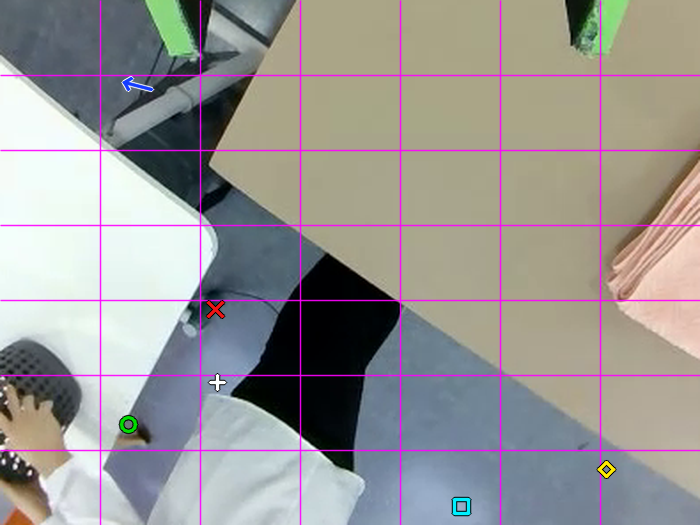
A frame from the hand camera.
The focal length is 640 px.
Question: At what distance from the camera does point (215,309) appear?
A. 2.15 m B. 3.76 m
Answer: A.

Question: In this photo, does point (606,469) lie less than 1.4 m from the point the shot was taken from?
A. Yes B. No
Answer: B.

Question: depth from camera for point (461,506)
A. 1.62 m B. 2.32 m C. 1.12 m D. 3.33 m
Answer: B.

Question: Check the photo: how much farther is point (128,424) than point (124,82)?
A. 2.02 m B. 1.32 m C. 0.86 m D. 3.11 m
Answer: C.

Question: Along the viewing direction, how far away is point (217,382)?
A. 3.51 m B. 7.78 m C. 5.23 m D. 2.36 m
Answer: D.

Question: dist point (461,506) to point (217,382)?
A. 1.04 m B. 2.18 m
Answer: A.

